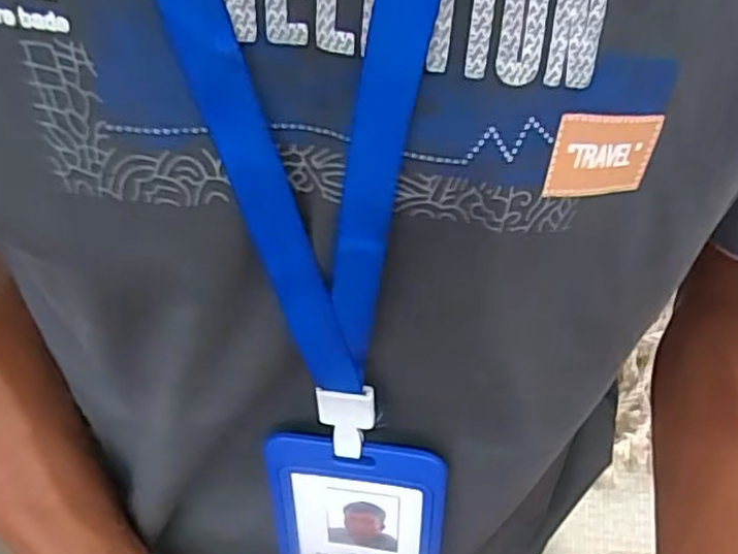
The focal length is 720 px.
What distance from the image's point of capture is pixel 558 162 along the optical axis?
19.0 cm

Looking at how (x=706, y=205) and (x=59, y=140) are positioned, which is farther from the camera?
(x=706, y=205)

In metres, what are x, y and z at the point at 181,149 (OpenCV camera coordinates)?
(-0.044, -0.030, 0.186)

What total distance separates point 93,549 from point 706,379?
26.5cm

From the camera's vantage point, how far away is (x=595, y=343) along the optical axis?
23.7 cm

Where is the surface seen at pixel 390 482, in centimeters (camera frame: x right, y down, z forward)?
(0.8, 7.9, 26.9)

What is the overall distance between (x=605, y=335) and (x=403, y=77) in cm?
11.6

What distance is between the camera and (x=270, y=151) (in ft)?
0.625

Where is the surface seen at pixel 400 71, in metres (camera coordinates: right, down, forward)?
(0.008, -0.046, 0.172)

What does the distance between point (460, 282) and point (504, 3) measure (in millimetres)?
76

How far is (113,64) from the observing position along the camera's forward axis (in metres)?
0.175

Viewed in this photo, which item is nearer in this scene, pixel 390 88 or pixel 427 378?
pixel 390 88

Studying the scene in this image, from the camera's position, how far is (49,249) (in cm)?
22.3

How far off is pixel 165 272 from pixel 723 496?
0.215 meters

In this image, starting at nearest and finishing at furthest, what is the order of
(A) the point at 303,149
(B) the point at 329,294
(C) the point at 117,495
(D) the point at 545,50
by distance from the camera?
(D) the point at 545,50 → (A) the point at 303,149 → (B) the point at 329,294 → (C) the point at 117,495

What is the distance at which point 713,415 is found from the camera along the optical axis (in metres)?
0.281

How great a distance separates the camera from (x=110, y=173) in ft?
0.623

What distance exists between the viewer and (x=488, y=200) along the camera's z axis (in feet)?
0.628

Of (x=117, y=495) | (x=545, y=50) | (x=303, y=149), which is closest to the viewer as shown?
(x=545, y=50)

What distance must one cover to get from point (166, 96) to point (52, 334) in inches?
6.85

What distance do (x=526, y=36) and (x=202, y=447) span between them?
0.177 metres

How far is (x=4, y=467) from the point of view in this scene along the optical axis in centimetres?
31.6
